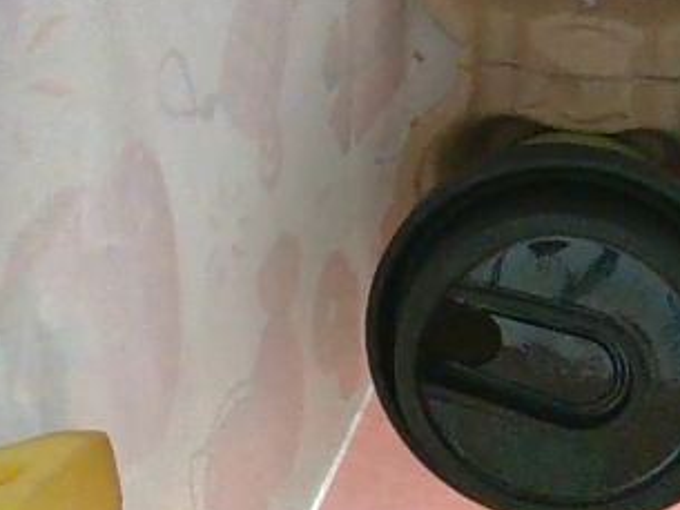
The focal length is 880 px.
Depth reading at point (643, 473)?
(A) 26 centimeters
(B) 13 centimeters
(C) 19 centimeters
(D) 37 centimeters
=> C
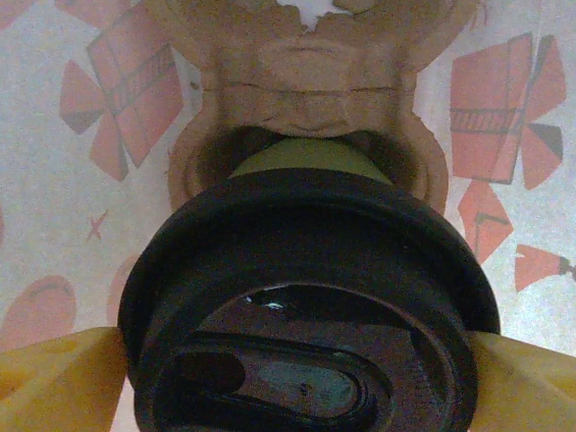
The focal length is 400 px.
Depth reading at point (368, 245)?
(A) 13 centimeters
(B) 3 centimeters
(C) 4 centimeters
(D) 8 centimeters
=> D
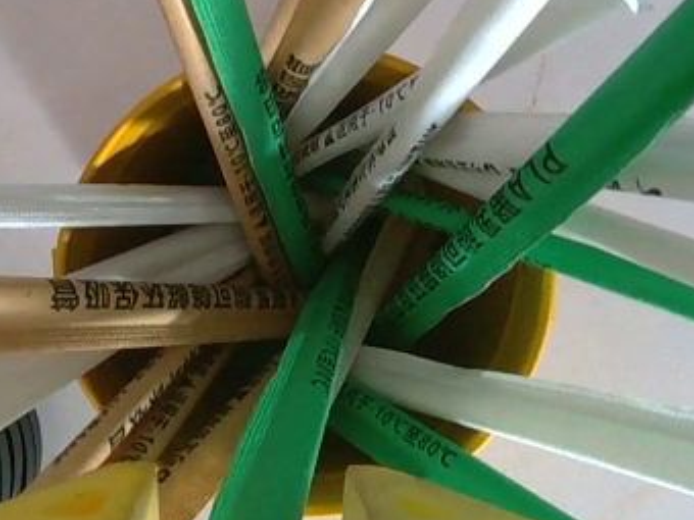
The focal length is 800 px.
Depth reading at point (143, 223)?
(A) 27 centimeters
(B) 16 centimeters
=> B
